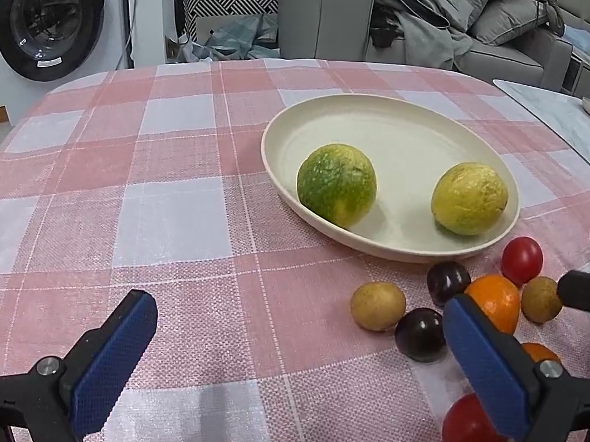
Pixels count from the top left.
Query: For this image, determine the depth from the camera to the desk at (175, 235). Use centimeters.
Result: 19.7 centimeters
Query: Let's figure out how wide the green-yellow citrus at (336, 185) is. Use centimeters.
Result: 4.6 centimeters
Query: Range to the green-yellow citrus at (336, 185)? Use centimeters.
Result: 18.2 centimeters
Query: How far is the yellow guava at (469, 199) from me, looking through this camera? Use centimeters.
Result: 18.6 centimeters
